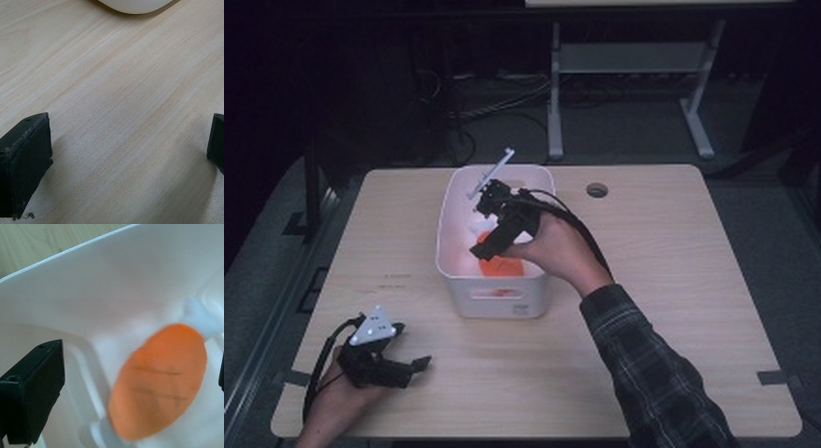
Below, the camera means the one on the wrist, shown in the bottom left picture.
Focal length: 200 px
Query: For my lab report, what is the width of the orange carrot-shaped toy at (160, 380) (cm)?
Result: 7.4 centimeters.
Query: How long does the orange carrot-shaped toy at (160, 380) measure from end to end (cm)?
Result: 12.9 centimeters.
